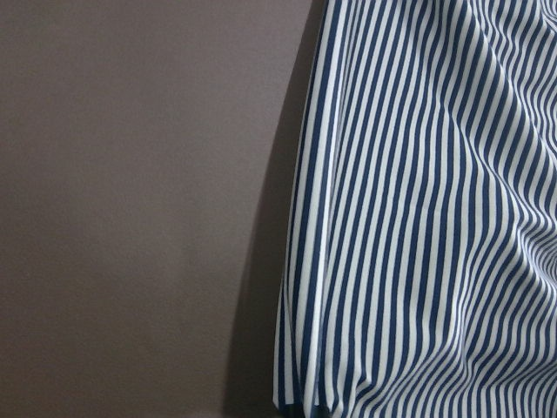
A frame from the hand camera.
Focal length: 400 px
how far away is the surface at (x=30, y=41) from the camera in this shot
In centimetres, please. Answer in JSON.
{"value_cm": 14.9}
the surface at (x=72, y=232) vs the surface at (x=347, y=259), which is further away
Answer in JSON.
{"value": "surface at (x=347, y=259)"}
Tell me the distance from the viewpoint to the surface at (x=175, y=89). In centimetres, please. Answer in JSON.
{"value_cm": 16.8}
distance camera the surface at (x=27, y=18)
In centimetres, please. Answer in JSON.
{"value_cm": 14.9}
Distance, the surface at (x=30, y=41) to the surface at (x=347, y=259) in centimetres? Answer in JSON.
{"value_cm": 15.5}
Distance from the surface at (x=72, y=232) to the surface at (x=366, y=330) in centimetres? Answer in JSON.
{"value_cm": 12.6}
